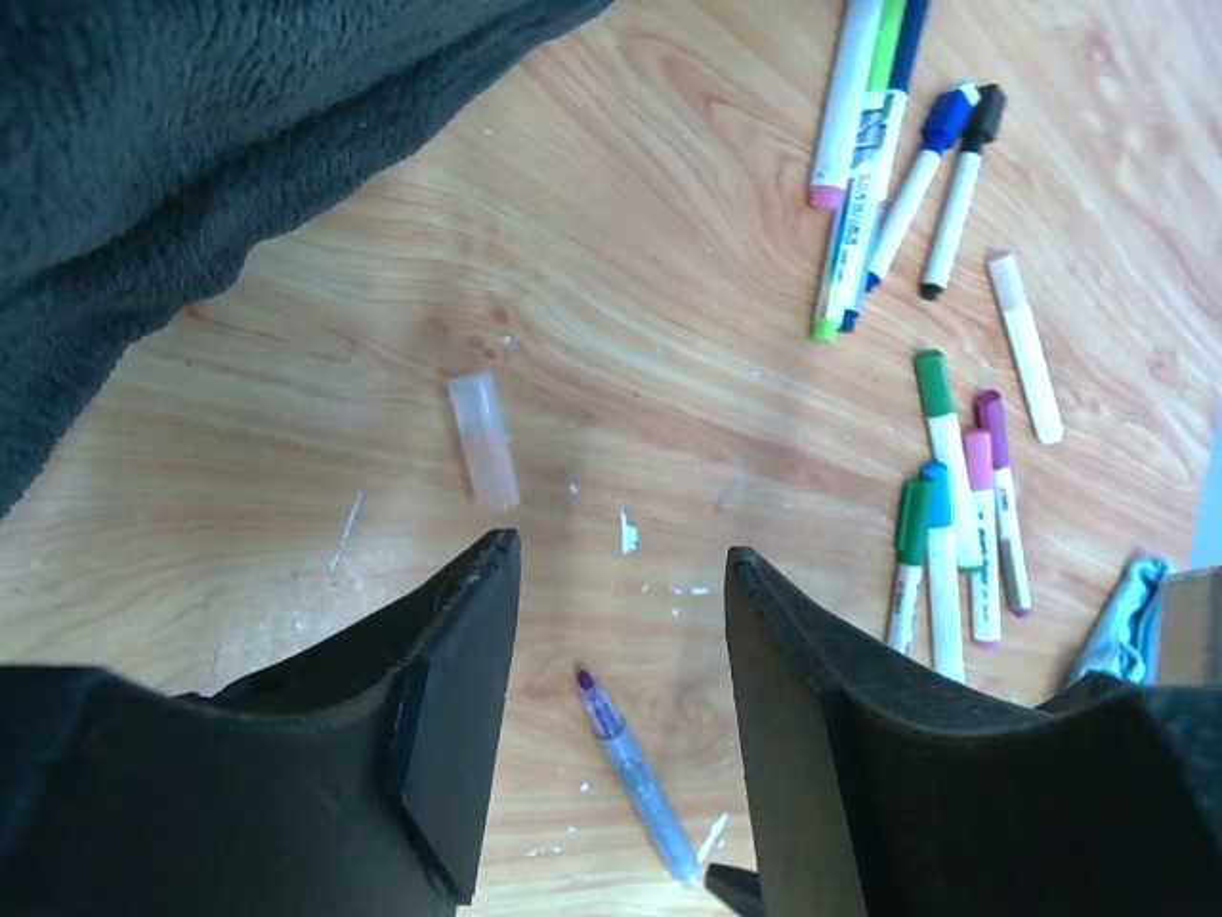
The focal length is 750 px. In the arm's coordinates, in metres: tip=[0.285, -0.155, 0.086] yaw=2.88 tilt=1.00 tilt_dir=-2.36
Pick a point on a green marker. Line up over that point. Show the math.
Green marker: at (850, 237)
Going straight down, the gripper lands at: (451, 515)
Gap right in the picture ~ 0.158 m
Gap up in the picture ~ 0.101 m
Picture right, in the arm's axes = (cos(yaw), sin(yaw)) = (cos(2.88), sin(2.88)) = (-0.966, 0.259)
Picture up, in the arm's axes = (-sin(yaw), cos(yaw)) = (-0.259, -0.966)
Move = gap right * picture right + gap up * picture up = 0.158 * (-0.966, 0.259) + 0.101 * (-0.259, -0.966) = (-0.179, -0.057) m
Target = tip + move = (0.285, -0.155) + (-0.179, -0.057) = (0.106, -0.212) m
Distance to move = sqrt((-0.179)**2 + (-0.057)**2) = 0.188 m
Lined up before moving (within 0.02 m)? 0.188 >= 0.02, so no
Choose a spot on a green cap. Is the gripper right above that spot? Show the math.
Green cap: at (930, 362)
Going straight down, the gripper lands at: (451, 515)
Gap right in the picture ~ 0.228 m
Gap up in the picture ~ 0.058 m
Picture right, in the arm's axes = (cos(yaw), sin(yaw)) = (cos(2.88), sin(2.88)) = (-0.966, 0.259)
Picture up, in the arm's axes = (-sin(yaw), cos(yaw)) = (-0.259, -0.966)
Move = gap right * picture right + gap up * picture up = 0.228 * (-0.966, 0.259) + 0.058 * (-0.259, -0.966) = (-0.235, 0.003) m
Target = tip + move = (0.285, -0.155) + (-0.235, 0.003) = (0.050, -0.152) m
Distance to move = sqrt((-0.235)**2 + 0.003**2) = 0.235 m
Lined up (within 0.02 m)? 0.235 >= 0.02, so no
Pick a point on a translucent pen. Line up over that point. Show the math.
Translucent pen: at (613, 734)
Going straight down, the gripper lands at: (451, 515)
Gap right in the picture ~ 0.057 m
Gap up in the picture ~ -0.076 m
Picture right, in the arm's axes = (cos(yaw), sin(yaw)) = (cos(2.88), sin(2.88)) = (-0.966, 0.259)
Picture up, in the arm's axes = (-sin(yaw), cos(yaw)) = (-0.259, -0.966)
Move = gap right * picture right + gap up * picture up = 0.057 * (-0.966, 0.259) + (-0.076) * (-0.259, -0.966) = (-0.035, 0.088) m
Target = tip + move = (0.285, -0.155) + (-0.035, 0.088) = (0.250, -0.067) m
Distance to move = sqrt((-0.035)**2 + 0.088**2) = 0.095 m
Lined up before moving (within 0.02 m)? 0.095 >= 0.02, so no
